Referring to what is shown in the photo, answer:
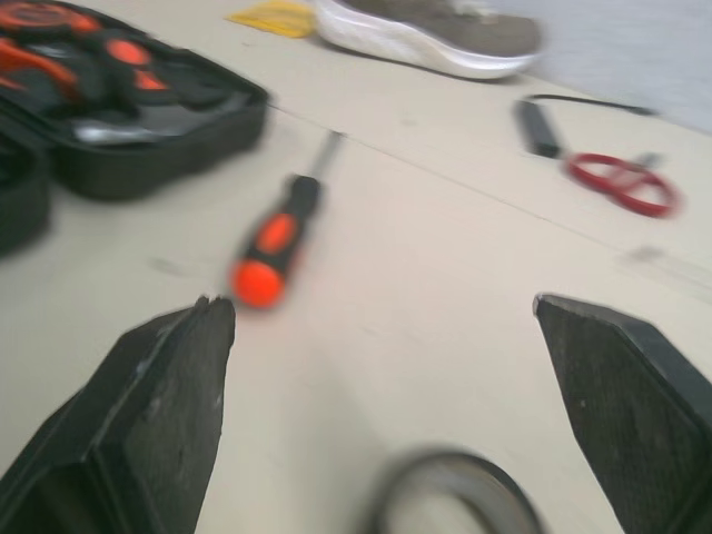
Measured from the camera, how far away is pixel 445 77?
1.758ft

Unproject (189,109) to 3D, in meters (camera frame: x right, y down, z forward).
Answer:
(-0.117, -0.110, 0.310)

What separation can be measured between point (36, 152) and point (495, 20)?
53.9 centimetres

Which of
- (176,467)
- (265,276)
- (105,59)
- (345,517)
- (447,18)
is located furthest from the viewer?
(447,18)

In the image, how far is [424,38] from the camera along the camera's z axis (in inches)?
20.52

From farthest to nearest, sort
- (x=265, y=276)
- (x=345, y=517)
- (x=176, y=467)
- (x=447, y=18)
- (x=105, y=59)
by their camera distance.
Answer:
1. (x=447, y=18)
2. (x=105, y=59)
3. (x=265, y=276)
4. (x=345, y=517)
5. (x=176, y=467)

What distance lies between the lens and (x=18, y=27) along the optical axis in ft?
1.05

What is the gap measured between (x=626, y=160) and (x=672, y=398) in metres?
0.45

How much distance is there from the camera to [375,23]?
1.681 ft

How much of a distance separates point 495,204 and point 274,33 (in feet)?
1.26

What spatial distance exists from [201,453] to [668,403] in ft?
0.24

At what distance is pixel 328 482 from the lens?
151 millimetres

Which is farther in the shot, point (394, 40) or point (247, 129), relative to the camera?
point (394, 40)

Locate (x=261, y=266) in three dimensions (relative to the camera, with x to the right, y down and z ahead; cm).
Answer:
(-4.4, 0.1, 20.8)

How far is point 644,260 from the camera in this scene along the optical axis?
30.6cm

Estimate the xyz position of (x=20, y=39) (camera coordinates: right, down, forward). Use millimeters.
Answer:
(-243, -163, 320)

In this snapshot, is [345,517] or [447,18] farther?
[447,18]

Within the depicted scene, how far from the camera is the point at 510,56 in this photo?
22.29 inches

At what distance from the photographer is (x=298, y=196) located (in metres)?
0.26

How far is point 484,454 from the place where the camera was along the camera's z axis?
0.16 metres

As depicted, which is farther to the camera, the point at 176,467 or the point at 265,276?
the point at 265,276

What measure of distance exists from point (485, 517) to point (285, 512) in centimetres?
6.9

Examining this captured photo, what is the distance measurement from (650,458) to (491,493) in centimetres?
10.6
